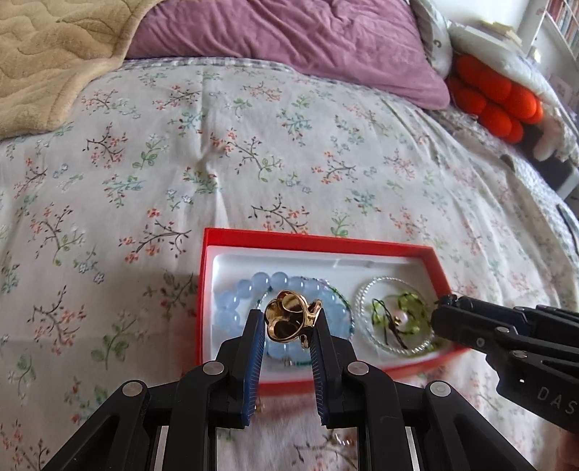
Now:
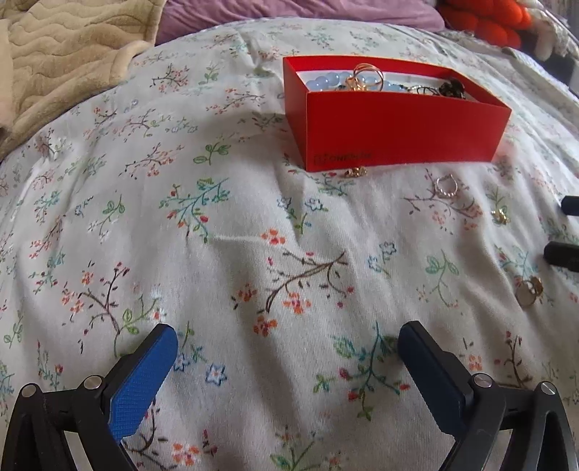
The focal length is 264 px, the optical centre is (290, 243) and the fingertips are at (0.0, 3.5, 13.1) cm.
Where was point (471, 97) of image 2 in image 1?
[431, 302]
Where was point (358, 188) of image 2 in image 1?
[247, 436]
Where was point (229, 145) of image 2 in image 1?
[127, 343]
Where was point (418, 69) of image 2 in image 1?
[385, 248]
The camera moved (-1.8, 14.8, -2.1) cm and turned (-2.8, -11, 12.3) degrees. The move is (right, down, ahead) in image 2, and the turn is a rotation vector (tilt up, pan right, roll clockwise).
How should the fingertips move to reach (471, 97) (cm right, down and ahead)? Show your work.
Match in image 1: (431, 302)
Lens distortion: too large to triangulate
Estimated depth ≈ 17.9 cm
Right of the camera ≈ 17.4 cm
Down from the camera ≈ -13.9 cm
From the fingertips = (right, down, depth) - fingertips = (17.4, -13.9, 17.9) - (0.0, 3.5, 13.1) = (17.4, -17.4, 4.8) cm
Would closing now pinch that exact spot? no
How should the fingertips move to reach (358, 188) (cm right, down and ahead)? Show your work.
Match in image 1: (247, 436)
Lens distortion: too large to triangulate
Estimated depth ≈ 16.0 cm
Right of the camera ≈ 4.3 cm
Down from the camera ≈ -3.5 cm
From the fingertips = (right, down, depth) - fingertips = (4.3, -3.5, 16.0) - (0.0, 3.5, 13.1) = (4.3, -7.0, 2.9) cm
Would closing now pinch that exact spot? no
